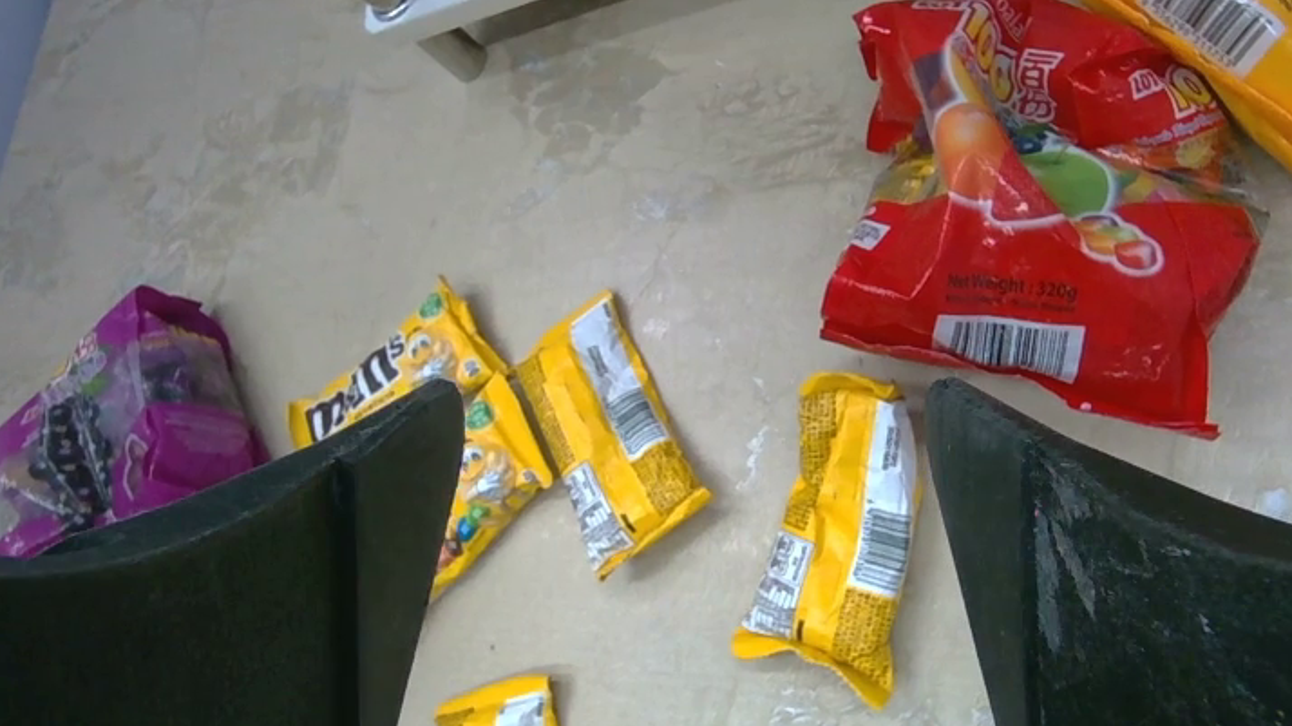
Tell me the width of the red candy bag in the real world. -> 12.4 cm.
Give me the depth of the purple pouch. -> 41.0 cm.
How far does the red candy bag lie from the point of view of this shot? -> 24.1 cm.
